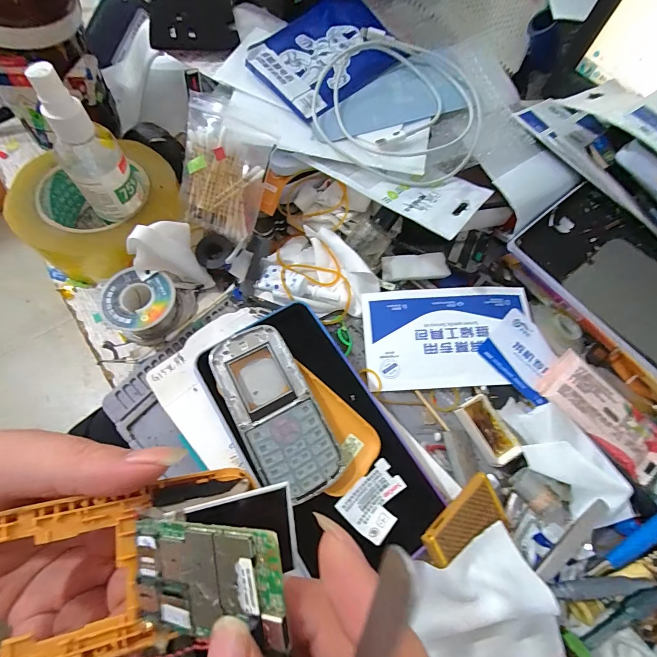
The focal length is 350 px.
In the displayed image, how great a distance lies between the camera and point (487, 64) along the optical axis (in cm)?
34.3

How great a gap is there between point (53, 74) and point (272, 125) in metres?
0.133

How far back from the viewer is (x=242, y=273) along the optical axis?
0.955ft

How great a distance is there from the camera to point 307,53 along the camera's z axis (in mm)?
310

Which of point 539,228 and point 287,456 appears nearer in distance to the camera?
point 287,456

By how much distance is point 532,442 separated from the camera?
24.9cm

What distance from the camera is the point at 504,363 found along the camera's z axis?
277mm

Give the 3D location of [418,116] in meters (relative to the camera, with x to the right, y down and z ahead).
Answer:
(0.077, -0.183, 0.301)

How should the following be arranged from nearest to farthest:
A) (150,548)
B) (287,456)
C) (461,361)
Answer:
(150,548) → (287,456) → (461,361)

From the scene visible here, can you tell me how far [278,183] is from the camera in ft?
0.985

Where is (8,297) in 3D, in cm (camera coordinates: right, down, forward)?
(-98.7, -9.6, 107.7)

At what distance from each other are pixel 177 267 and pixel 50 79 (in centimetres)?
12.6

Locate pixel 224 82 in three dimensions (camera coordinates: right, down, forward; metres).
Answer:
(-0.089, -0.212, 0.299)

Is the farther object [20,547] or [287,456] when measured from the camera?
[287,456]

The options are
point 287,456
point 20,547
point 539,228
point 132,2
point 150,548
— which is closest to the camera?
point 150,548

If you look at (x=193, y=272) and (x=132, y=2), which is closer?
(x=193, y=272)

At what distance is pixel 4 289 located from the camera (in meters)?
1.073

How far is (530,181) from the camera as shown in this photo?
0.307 metres

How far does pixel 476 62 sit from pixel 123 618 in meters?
0.476

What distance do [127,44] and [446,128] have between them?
353 mm

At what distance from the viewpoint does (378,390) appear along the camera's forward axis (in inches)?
10.77

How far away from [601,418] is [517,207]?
0.597ft

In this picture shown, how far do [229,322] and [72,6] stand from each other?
25.9 centimetres
